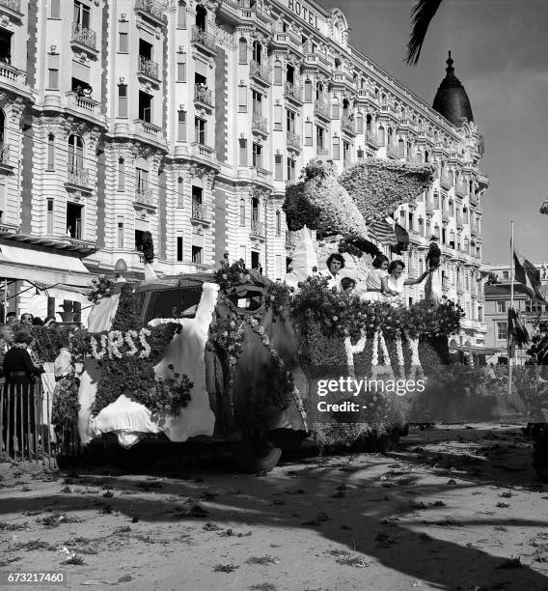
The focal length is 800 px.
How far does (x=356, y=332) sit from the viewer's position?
9.66m

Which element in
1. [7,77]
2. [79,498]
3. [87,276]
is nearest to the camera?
[79,498]

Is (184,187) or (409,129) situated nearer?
(184,187)

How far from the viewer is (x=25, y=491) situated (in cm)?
799

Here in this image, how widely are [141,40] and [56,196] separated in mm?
10667

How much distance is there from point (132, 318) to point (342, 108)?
173 feet

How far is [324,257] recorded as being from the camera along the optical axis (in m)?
11.4

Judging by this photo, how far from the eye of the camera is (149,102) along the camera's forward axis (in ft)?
134

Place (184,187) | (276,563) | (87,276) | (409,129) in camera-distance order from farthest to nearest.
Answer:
(409,129) → (184,187) → (87,276) → (276,563)

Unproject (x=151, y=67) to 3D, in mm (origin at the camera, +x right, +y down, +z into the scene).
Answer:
(-6165, -11525, 40344)

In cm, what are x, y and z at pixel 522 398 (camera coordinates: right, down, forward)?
(299, 124, 960)

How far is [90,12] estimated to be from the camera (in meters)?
37.3

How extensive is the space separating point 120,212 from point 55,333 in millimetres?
28700

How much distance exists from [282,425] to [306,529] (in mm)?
2608

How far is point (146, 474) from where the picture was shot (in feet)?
29.4

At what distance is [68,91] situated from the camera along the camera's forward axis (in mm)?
34969

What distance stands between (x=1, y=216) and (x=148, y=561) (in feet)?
96.1

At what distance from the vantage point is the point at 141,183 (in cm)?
4003

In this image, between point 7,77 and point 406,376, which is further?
point 7,77

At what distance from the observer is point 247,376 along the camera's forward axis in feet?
28.1

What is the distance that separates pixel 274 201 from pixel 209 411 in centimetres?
4302

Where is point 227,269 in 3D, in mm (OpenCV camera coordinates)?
(-514, -281, 8773)

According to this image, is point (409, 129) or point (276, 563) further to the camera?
point (409, 129)
